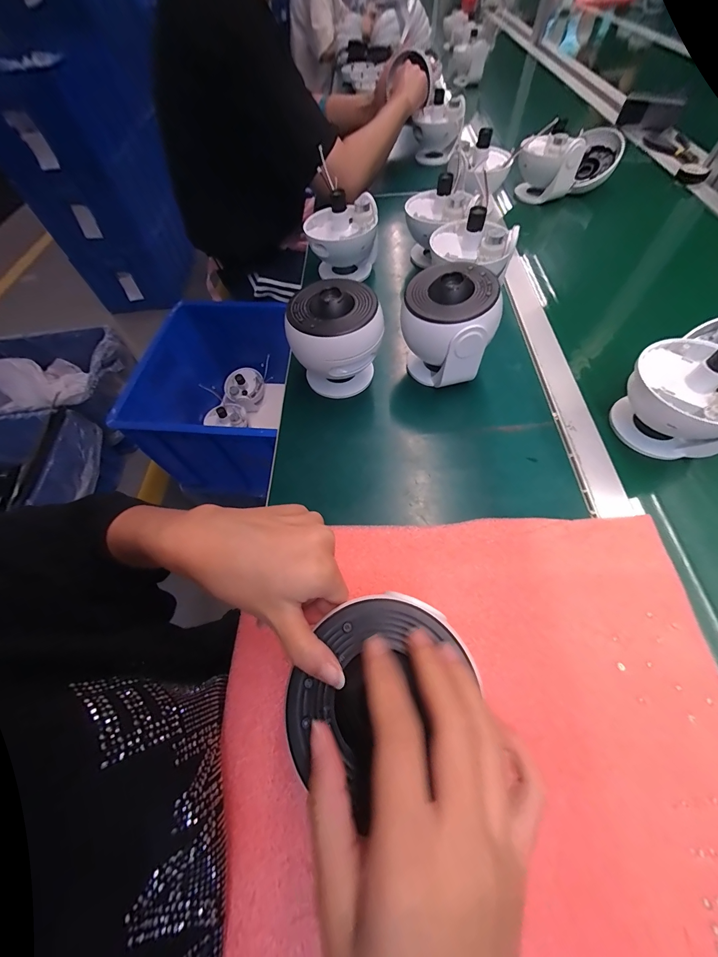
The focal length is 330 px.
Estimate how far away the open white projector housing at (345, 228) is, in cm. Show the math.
Opposite edges: (335, 186), (335, 279)
Actual size ≈ 15.7 cm
Size in the image = 279 - 186 = 93 px
Depth = focal length * actual size / size in the image = 330 * 15.7 / 93 = 55.7 cm
